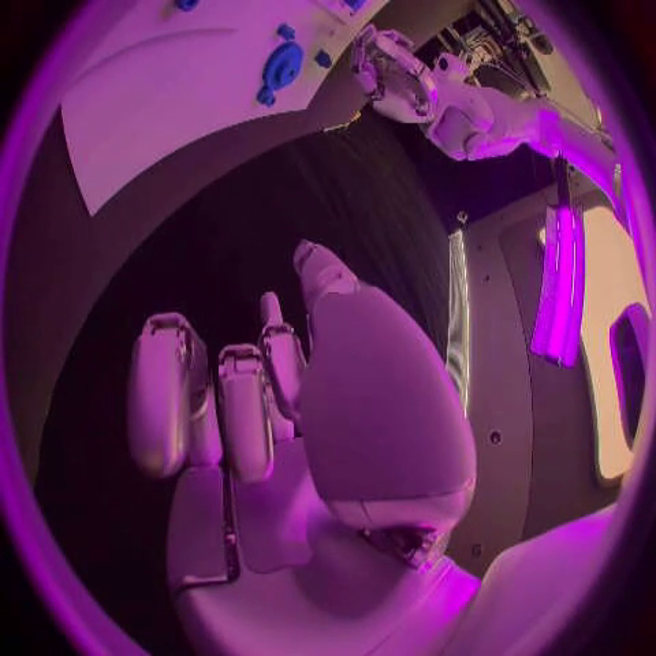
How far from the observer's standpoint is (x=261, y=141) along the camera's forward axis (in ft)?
0.88

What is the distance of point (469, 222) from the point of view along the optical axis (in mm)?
2097

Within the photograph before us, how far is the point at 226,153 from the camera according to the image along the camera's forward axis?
216mm

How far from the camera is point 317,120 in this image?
0.37 meters

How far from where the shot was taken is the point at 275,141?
30.8cm

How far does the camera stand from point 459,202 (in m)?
2.04

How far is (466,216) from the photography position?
6.839ft

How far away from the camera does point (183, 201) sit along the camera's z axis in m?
0.21

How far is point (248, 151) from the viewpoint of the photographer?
26.1 centimetres
